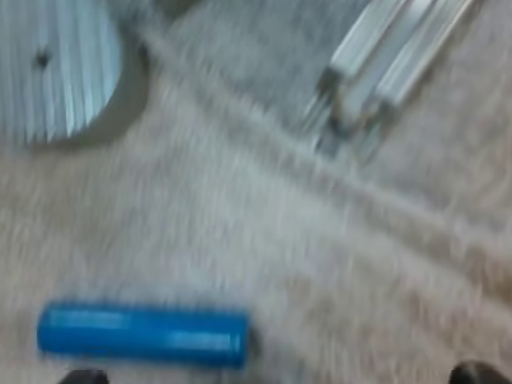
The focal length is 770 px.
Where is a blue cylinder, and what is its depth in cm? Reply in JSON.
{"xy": [205, 338], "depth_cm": 23.3}
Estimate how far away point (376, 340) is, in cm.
24.1
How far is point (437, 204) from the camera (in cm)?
24.0
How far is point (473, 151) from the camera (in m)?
0.240
